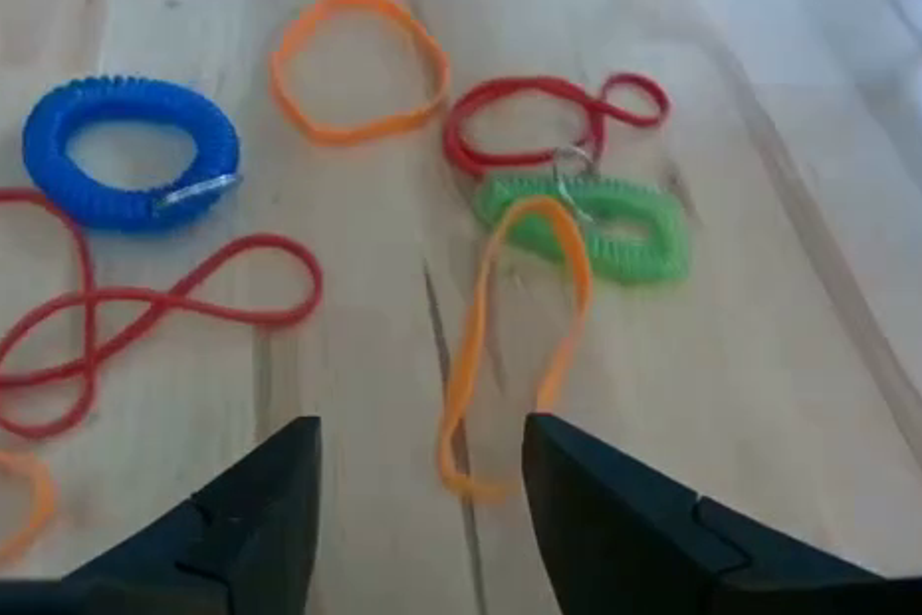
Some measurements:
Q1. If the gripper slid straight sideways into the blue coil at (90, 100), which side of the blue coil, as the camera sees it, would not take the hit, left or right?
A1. left

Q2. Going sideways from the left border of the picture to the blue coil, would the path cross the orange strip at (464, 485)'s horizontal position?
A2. no

